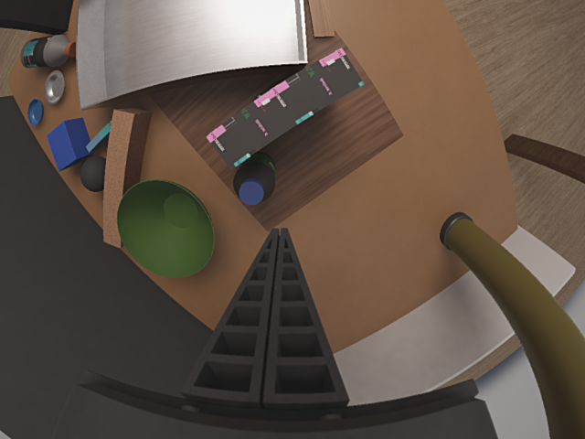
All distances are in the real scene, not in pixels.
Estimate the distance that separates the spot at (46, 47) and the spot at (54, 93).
0.113 metres
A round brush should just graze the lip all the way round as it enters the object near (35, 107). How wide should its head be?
0.057 metres
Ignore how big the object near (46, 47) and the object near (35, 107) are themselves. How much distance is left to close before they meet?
0.069 metres
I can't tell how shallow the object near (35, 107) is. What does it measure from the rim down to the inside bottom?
0.013 metres
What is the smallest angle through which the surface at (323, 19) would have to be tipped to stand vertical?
90°
